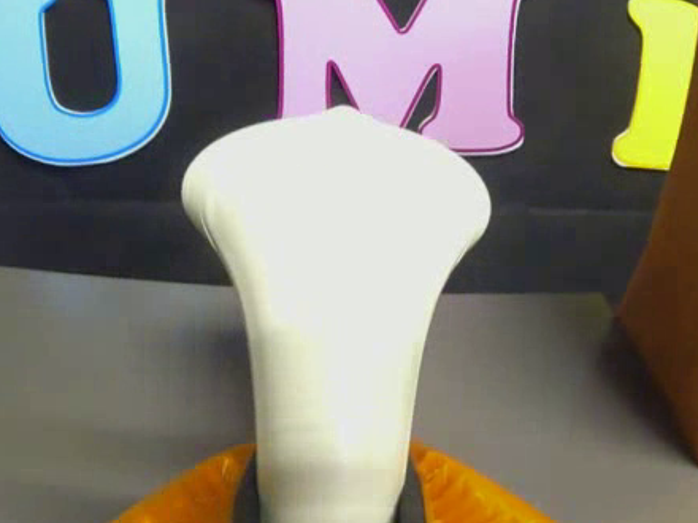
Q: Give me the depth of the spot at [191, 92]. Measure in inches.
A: It's about 24.1 in away.
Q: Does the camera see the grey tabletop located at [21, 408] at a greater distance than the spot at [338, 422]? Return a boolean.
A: true
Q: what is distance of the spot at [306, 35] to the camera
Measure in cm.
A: It's 58.3 cm away.
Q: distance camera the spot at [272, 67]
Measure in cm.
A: Approximately 60.9 cm.
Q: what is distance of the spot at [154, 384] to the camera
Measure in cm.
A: Somewhere near 27.6 cm.
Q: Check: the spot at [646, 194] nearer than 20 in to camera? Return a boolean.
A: false
